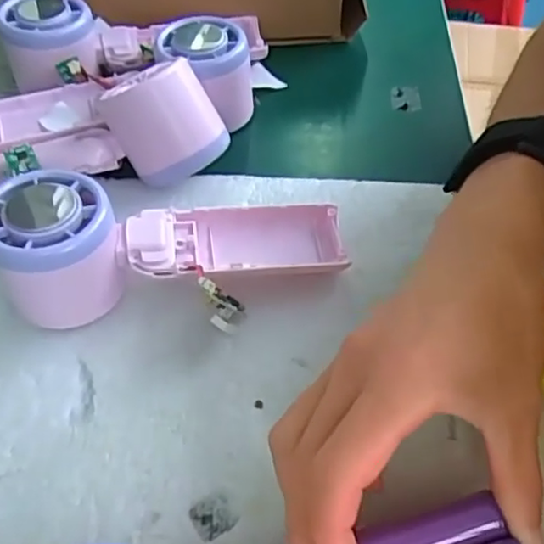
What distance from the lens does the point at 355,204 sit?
1.203 ft

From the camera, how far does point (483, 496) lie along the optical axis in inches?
9.21

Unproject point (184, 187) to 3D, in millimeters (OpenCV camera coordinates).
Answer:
(-48, -48, 371)

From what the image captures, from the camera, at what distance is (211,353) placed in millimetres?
305

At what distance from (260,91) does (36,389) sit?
0.808 feet

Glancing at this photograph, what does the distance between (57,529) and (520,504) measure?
0.175 meters

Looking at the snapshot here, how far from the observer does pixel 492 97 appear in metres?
1.124

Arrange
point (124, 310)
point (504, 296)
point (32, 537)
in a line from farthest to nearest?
point (124, 310) > point (32, 537) > point (504, 296)

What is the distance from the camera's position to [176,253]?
12.74 inches

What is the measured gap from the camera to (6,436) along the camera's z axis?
0.287m

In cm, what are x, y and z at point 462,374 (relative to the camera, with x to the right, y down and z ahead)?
(6.4, 3.5, 21.4)

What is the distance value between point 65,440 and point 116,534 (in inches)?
1.92

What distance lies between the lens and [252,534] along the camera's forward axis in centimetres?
25.5

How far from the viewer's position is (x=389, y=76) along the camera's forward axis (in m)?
0.453

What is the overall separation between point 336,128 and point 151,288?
7.18 inches

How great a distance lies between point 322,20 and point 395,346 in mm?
330

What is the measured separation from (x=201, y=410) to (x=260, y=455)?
0.033 metres

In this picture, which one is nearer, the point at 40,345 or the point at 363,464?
the point at 363,464

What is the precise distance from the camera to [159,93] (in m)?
0.351

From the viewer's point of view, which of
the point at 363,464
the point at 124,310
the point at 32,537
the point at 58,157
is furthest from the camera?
the point at 58,157

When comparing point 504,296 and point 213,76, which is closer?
point 504,296

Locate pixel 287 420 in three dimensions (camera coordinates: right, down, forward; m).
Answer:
(0.006, 0.053, 0.233)

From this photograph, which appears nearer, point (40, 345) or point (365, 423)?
point (365, 423)
